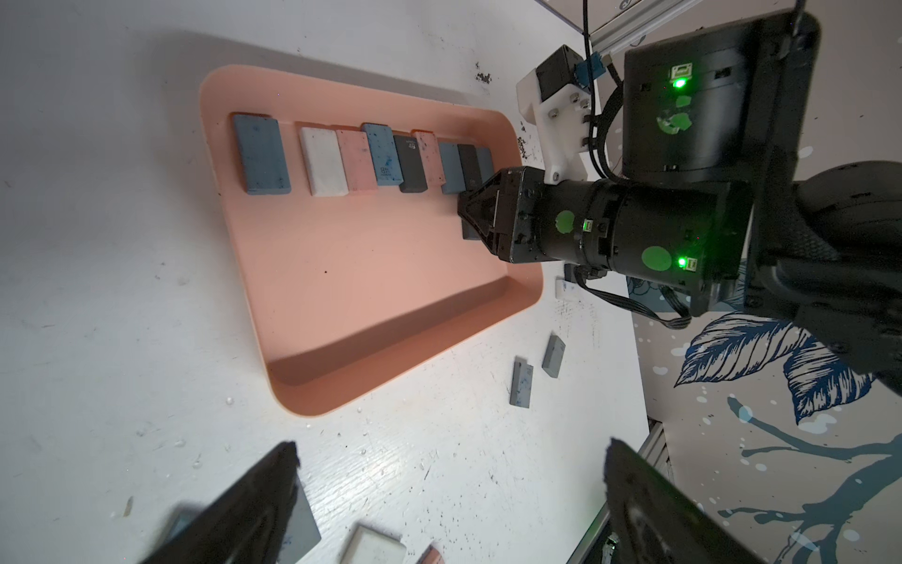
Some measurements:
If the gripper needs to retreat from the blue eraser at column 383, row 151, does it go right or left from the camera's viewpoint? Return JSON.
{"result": "right"}

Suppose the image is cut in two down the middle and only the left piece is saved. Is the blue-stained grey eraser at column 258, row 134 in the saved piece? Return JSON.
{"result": "yes"}

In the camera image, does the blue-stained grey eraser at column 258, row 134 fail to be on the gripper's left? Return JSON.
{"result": "no"}

